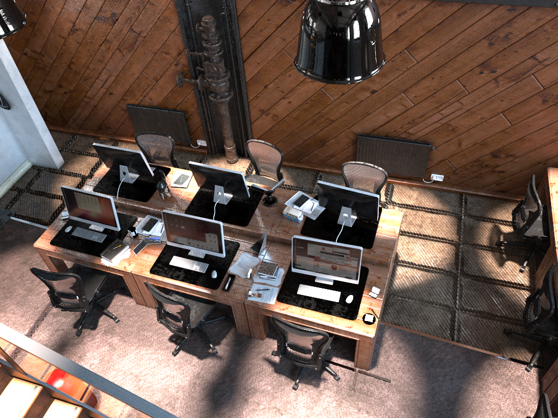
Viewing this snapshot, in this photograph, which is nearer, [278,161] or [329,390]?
[329,390]

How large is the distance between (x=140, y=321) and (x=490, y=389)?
156 inches

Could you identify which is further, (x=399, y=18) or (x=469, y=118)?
(x=469, y=118)

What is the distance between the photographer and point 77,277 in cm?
511

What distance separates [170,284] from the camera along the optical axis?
533cm

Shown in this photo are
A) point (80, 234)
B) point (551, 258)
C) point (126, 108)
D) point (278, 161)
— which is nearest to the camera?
point (551, 258)

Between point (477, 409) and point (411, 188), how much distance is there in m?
3.24

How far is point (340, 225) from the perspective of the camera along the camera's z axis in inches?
224

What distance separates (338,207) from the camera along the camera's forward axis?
18.4ft

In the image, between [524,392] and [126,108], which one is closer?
[524,392]

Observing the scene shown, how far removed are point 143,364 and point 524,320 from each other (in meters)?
4.14

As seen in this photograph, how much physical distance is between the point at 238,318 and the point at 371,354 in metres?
1.48

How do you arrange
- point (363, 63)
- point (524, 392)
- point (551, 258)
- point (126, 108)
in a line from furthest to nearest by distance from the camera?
point (126, 108) → point (551, 258) → point (524, 392) → point (363, 63)

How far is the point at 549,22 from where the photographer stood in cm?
508

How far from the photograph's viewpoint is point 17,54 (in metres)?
7.70

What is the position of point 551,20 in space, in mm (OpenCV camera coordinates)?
(2852, -1973, 5063)

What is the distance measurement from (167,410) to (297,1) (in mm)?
4816

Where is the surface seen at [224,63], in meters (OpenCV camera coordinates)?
(-0.78, -2.08, 6.93)

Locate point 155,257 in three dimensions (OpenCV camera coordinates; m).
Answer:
(-1.42, 0.55, 5.55)

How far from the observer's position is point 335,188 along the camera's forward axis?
5.37 meters

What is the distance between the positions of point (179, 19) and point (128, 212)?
261 cm

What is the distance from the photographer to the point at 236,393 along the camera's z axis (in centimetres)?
512

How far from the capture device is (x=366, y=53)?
2204 millimetres
